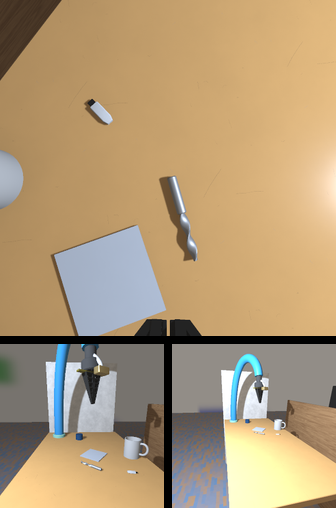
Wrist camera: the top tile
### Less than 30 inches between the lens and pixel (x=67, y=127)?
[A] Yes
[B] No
[A] Yes

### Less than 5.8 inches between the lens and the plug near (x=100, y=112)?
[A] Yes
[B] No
[B] No

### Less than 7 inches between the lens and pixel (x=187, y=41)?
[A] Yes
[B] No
[B] No

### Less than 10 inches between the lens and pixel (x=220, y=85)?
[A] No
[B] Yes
[A] No

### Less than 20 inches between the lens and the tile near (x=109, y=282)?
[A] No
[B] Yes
[B] Yes

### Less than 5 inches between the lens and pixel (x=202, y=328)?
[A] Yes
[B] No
[B] No

